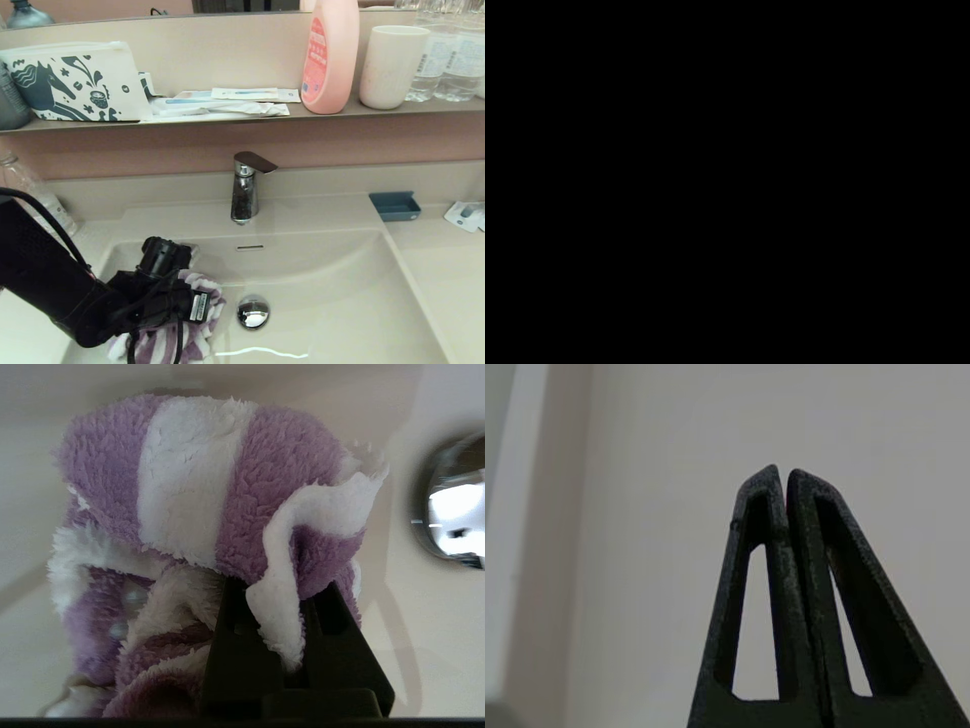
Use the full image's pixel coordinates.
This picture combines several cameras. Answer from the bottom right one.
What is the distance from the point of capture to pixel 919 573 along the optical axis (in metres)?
0.284

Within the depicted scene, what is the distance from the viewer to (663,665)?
0.876 ft

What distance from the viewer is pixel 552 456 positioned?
0.280 m

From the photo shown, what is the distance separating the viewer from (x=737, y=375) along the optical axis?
35.4cm

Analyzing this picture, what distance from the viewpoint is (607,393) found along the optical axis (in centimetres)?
35.0

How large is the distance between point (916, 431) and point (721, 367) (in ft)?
0.363

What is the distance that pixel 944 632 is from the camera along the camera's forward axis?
269 mm

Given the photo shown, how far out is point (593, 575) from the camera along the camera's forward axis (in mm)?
291

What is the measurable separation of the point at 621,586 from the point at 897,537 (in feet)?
0.408

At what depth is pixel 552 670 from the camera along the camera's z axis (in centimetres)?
25.0

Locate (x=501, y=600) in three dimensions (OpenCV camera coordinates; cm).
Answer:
(-7.6, 1.8, 22.4)

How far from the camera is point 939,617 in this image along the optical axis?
0.893 ft

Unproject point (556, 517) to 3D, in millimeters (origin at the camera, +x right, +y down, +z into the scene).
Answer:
(-71, -12, 274)

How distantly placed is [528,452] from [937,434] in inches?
7.75

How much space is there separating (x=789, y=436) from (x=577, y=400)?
10.6 cm

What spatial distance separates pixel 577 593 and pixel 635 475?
67mm

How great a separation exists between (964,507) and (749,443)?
10.7 centimetres

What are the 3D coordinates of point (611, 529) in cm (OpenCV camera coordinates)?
(-5.3, -0.8, 30.4)
